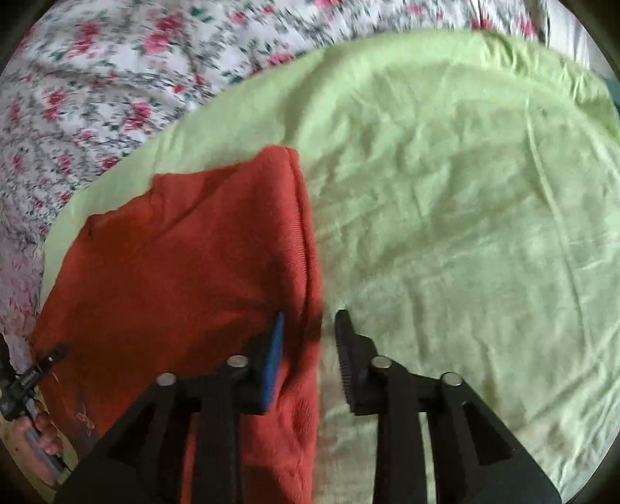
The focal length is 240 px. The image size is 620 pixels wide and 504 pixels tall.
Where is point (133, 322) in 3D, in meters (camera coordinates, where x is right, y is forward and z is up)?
(-0.154, 0.165, -0.059)

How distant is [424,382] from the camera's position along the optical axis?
0.069m

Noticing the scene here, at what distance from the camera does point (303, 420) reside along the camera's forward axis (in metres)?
0.108

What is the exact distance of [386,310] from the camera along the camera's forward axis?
0.121m

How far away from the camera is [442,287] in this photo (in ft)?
0.375

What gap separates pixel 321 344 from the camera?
0.424 feet

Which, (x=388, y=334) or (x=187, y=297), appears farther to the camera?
(x=187, y=297)

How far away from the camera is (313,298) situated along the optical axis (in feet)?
0.424

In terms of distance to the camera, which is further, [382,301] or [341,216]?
[341,216]

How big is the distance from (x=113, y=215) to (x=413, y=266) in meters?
0.311

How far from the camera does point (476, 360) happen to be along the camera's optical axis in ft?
0.310

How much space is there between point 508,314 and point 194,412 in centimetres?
15.7

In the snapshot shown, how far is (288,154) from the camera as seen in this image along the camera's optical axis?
0.490ft

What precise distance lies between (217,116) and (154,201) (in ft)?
0.354

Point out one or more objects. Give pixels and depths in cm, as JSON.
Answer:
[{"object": "green sheet", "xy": [446, 217], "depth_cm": 12.8}]

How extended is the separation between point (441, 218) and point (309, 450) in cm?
15.5

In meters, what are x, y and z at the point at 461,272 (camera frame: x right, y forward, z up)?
(0.087, 0.113, -0.010)

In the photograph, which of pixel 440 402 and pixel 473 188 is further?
pixel 473 188
